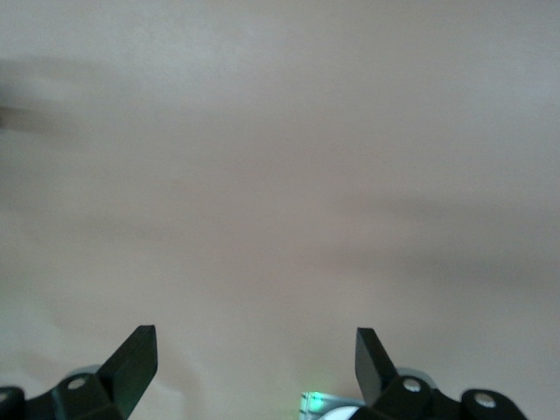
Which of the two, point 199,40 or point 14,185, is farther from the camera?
point 14,185

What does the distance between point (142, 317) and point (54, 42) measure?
483mm

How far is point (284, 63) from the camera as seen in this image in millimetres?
490

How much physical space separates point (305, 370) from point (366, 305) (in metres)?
0.176

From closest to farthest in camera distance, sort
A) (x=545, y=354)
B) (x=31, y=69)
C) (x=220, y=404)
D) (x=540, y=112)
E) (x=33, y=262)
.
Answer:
(x=540, y=112) → (x=31, y=69) → (x=545, y=354) → (x=33, y=262) → (x=220, y=404)

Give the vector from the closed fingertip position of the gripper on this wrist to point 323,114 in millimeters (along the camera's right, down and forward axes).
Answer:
(72, -205, 342)

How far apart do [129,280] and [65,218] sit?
158 millimetres

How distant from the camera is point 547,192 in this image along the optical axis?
0.505 m

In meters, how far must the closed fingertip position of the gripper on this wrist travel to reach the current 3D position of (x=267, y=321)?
0.474

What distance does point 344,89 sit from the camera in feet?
1.615

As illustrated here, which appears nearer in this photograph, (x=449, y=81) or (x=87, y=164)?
(x=449, y=81)

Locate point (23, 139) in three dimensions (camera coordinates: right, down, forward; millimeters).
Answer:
(-435, -121, 563)

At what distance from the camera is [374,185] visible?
52.8cm

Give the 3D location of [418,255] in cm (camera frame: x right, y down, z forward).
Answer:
(22.4, 7.2, 55.4)

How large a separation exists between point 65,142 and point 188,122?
0.217 m

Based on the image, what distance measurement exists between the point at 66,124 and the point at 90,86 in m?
0.078

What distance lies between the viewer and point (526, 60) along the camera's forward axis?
45.9 cm

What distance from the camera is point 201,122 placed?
52.6 centimetres

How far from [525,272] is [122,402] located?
0.621 metres

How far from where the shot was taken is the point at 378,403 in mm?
96

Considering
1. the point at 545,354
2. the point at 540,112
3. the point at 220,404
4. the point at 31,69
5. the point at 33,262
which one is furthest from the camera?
the point at 220,404

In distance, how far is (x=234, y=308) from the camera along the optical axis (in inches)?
24.23

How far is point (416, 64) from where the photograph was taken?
0.473 meters

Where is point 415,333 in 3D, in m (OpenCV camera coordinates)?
(0.234, 0.216, 0.593)

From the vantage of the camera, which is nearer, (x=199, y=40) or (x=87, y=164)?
(x=199, y=40)

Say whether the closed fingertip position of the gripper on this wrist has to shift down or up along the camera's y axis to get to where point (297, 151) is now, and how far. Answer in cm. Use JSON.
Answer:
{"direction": "up", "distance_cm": 15.2}

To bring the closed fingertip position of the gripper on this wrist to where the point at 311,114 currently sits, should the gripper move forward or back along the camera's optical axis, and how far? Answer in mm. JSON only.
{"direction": "forward", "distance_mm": 343}
